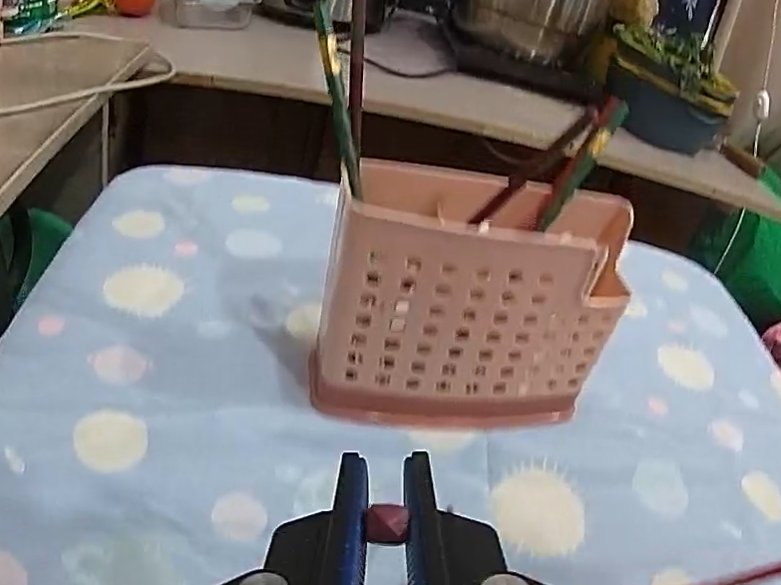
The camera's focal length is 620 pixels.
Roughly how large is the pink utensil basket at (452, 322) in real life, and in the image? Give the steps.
Real size ≈ 16.0 cm
Edge pixels: (454, 425), (496, 177)
Size in the image = √((496 − 454)² + (425 − 177)²) = 252 px
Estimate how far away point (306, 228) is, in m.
0.544
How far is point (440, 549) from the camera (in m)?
0.087
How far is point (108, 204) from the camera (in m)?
0.513
